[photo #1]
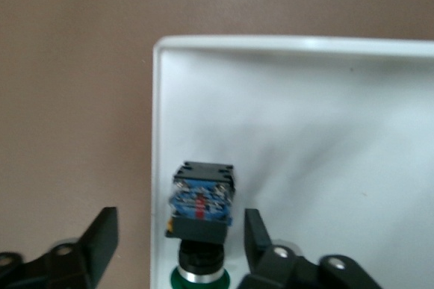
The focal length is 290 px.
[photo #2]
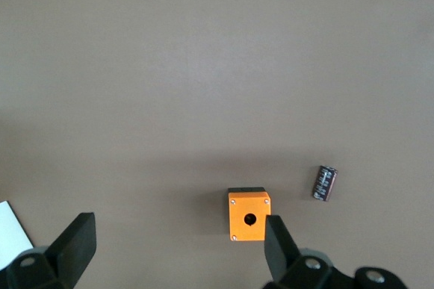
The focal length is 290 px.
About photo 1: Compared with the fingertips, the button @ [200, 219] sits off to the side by 1.0 cm right.
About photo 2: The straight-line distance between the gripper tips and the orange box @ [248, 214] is 38.7 cm.
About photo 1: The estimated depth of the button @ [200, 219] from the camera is 17.0 cm.
